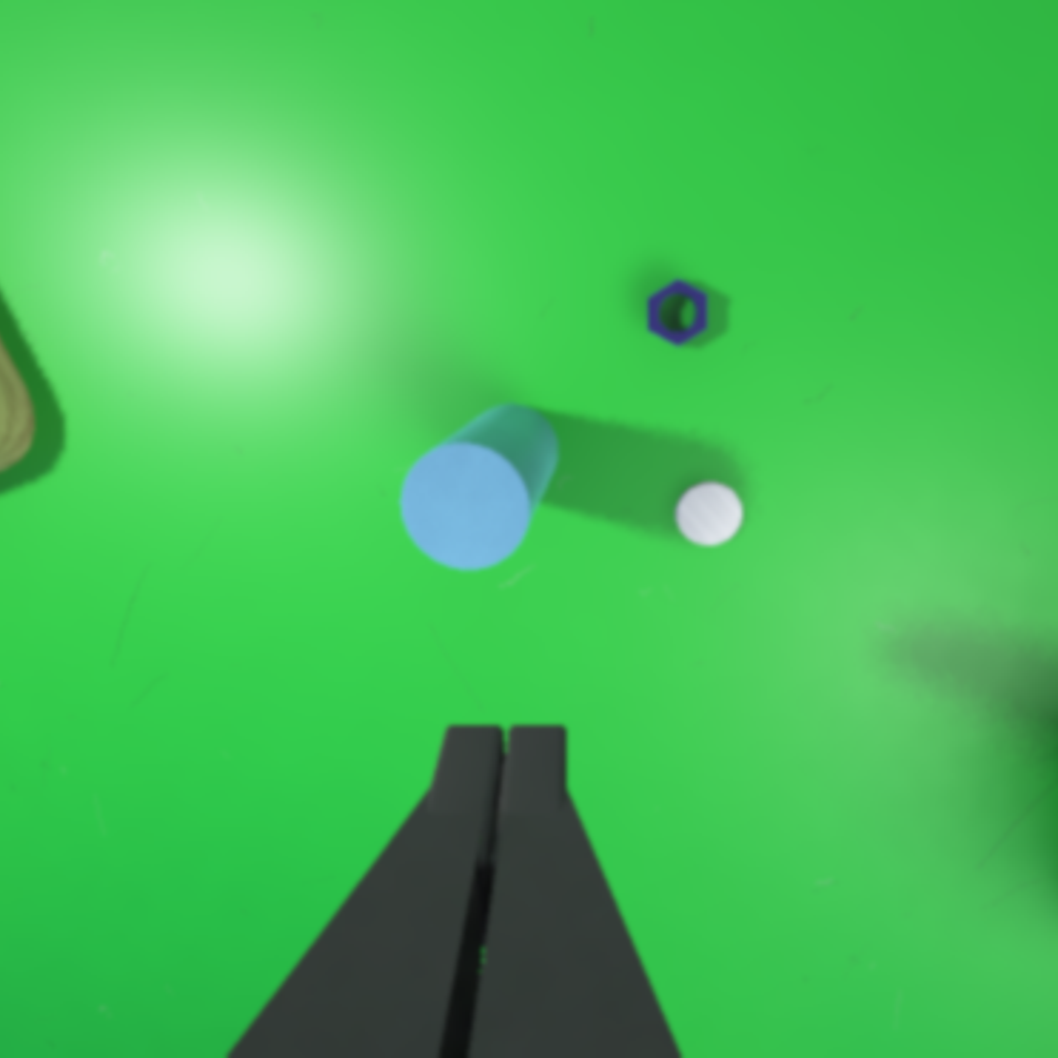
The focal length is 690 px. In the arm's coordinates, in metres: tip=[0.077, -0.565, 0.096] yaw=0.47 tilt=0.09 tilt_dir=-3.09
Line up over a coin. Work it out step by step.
Coin: pixel (708, 511)
Where the gripper would land: (565, 540)
Gap right in the picture ~ 0.045 m
Gap up in the picture ~ 0.011 m
Picture right, in the arm's axes = (cos(yaw), sin(yaw)) = (cos(0.47), sin(0.47)) = (0.892, 0.453)
Picture up, in the arm's axes = (-sin(yaw), cos(yaw)) = (-0.453, 0.892)
Move = gap right * picture right + gap up * picture up = 0.045 * (0.892, 0.453) + 0.011 * (-0.453, 0.892) = (0.035, 0.030) m
Target = tip + move = (0.077, -0.565) + (0.035, 0.030) = (0.112, -0.535) m
Distance to move = sqrt(0.035**2 + 0.030**2) = 0.046 m
Lined up already (within 0.02 m)? 0.046 >= 0.02, so no
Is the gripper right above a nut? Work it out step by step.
Nut: pixel (697, 317)
Where the gripper would land: (565, 540)
Gap right in the picture ~ 0.038 m
Gap up in the picture ~ 0.068 m
Picture right, in the arm's axes = (cos(yaw), sin(yaw)) = (cos(0.47), sin(0.47)) = (0.892, 0.453)
Picture up, in the arm's axes = (-sin(yaw), cos(yaw)) = (-0.453, 0.892)
Move = gap right * picture right + gap up * picture up = 0.038 * (0.892, 0.453) + 0.068 * (-0.453, 0.892) = (0.003, 0.078) m
Target = tip + move = (0.077, -0.565) + (0.003, 0.078) = (0.080, -0.487) m
Distance to move = sqrt(0.003**2 + 0.078**2) = 0.078 m
Lined up (within 0.02 m)? 0.078 >= 0.02, so no
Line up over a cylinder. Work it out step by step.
Cylinder: pixel (480, 486)
Where the gripper would land: (565, 540)
Gap right in the picture ~ -0.013 m
Gap up in the picture ~ 0.035 m
Picture right, in the arm's axes = (cos(yaw), sin(yaw)) = (cos(0.47), sin(0.47)) = (0.892, 0.453)
Picture up, in the arm's axes = (-sin(yaw), cos(yaw)) = (-0.453, 0.892)
Move = gap right * picture right + gap up * picture up = -0.013 * (0.892, 0.453) + 0.035 * (-0.453, 0.892) = (-0.027, 0.025) m
Target = tip + move = (0.077, -0.565) + (-0.027, 0.025) = (0.050, -0.540) m
Distance to move = sqrt((-0.027)**2 + 0.025**2) = 0.037 m
Lined up already (within 0.02 m)? 0.037 >= 0.02, so no
